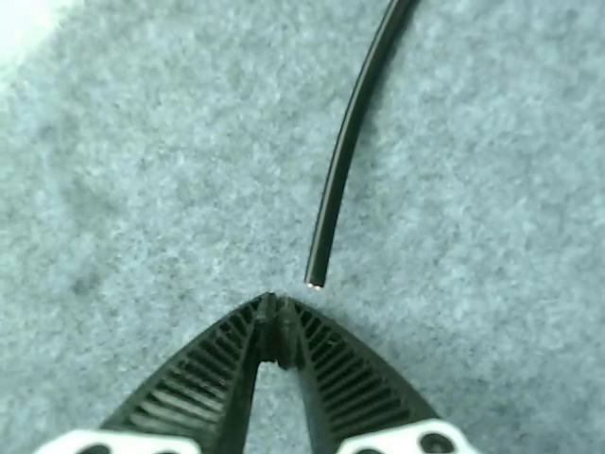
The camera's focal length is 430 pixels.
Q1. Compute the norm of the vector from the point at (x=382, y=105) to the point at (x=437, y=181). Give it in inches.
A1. 1.0 inches

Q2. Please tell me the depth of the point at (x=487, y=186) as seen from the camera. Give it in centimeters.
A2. 11.9 centimeters

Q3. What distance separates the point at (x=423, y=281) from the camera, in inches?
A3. 4.8 inches

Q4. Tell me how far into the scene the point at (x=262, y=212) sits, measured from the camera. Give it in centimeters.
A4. 12.3 centimeters

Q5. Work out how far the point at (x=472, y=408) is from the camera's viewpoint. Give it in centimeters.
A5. 12.7 centimeters

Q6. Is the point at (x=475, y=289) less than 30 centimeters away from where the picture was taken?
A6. Yes

